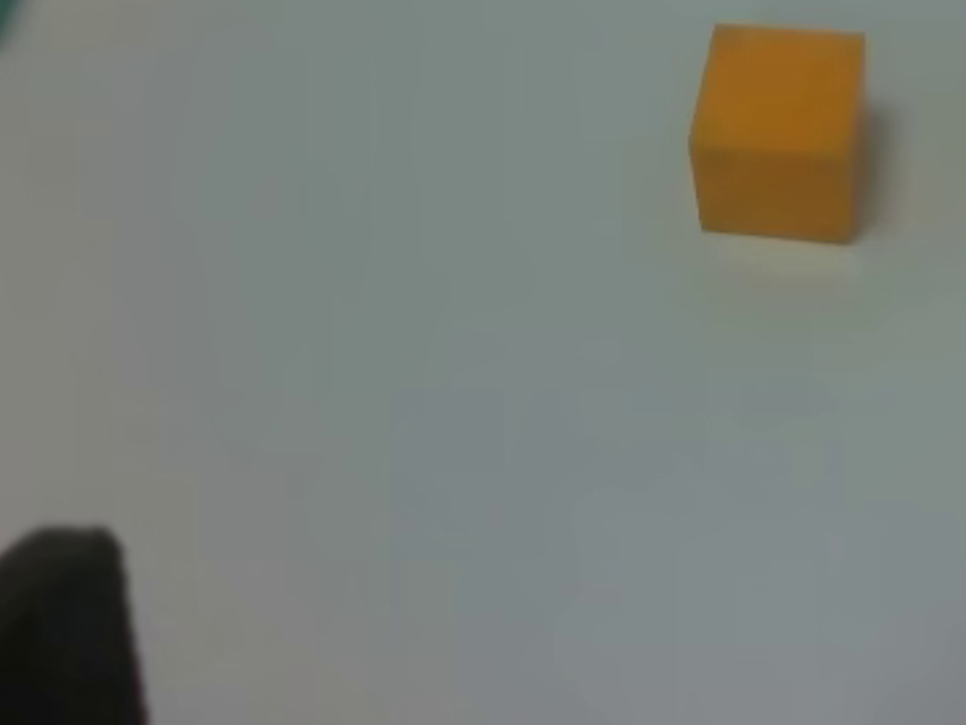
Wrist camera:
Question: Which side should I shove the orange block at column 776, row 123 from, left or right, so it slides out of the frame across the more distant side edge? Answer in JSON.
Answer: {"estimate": "right"}

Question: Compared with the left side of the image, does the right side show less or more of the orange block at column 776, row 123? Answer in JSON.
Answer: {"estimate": "more"}

